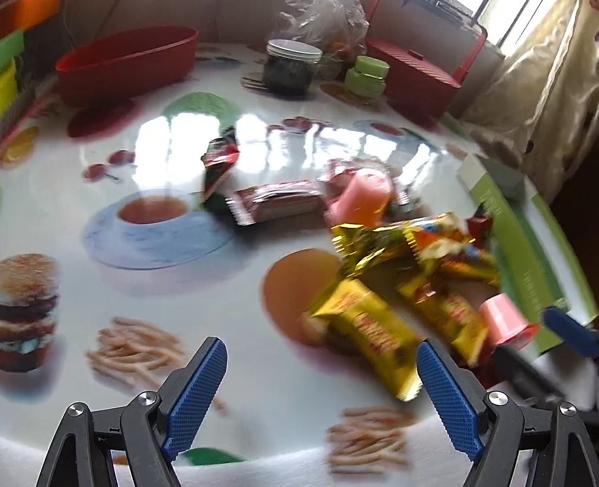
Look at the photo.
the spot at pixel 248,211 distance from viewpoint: 176 millimeters
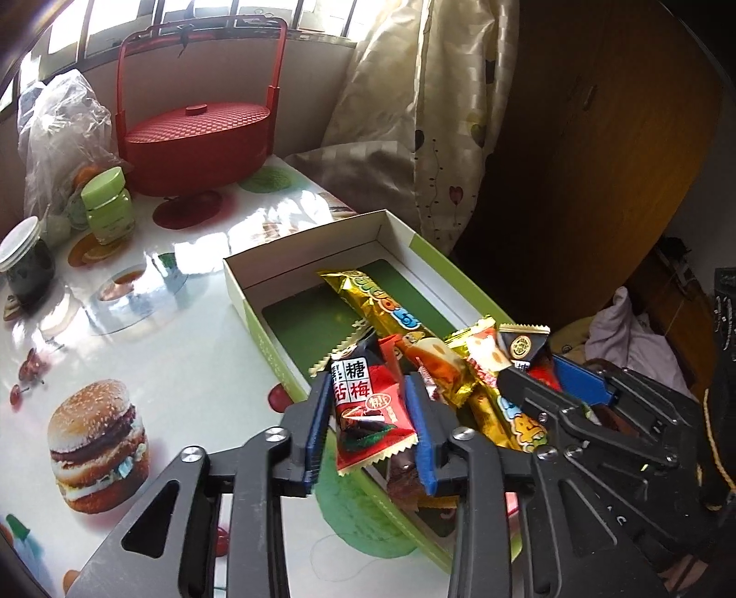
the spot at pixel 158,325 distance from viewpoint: 160 millimeters
